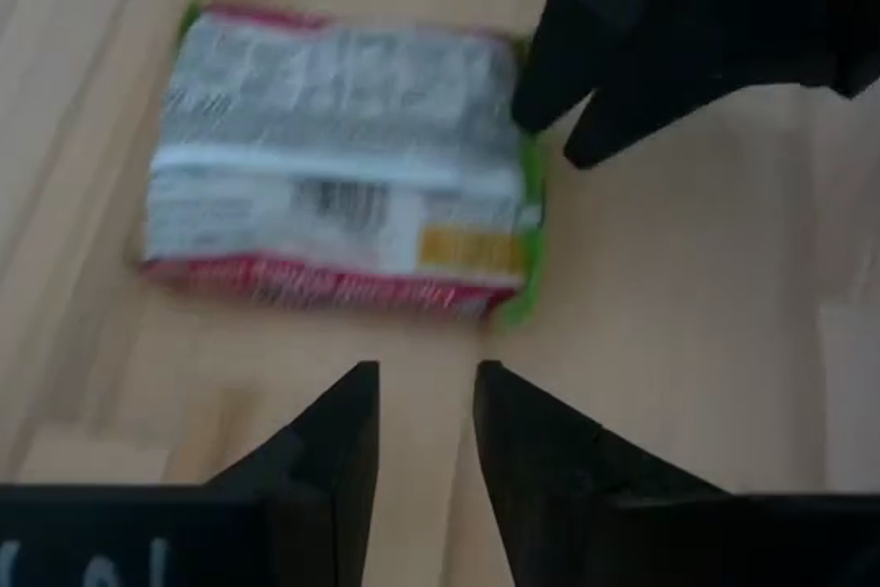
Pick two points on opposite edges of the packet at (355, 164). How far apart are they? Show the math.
Real size ≈ 11.6 cm
Edge pixels: (159, 144), (540, 183)
Apparent size = √((540 − 159)² + (183 − 144)²) = 383 px
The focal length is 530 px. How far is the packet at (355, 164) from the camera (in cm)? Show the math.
Distance from the camera = focal length × real size ÷ apparent size = 530 × 11.6 ÷ 383 = 16.1 cm
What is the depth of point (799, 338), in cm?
20.4
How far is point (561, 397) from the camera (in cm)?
18.4
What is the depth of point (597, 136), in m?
0.181
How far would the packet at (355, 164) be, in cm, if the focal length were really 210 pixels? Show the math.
Distance from the camera = focal length × real size ÷ apparent size = 210 × 11.6 ÷ 383 = 6.4 cm
